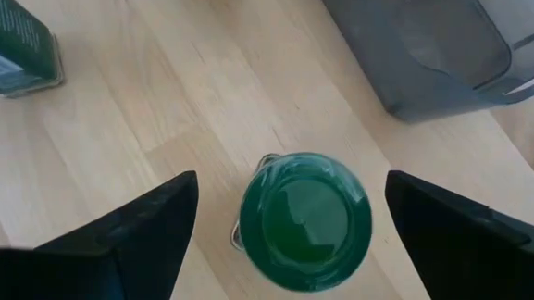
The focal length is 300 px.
1. How far would my fingertips travel in a straight line to get to the green-lidded spice jar at (18,65)? No need to be exact. Don't use digits.
seven inches
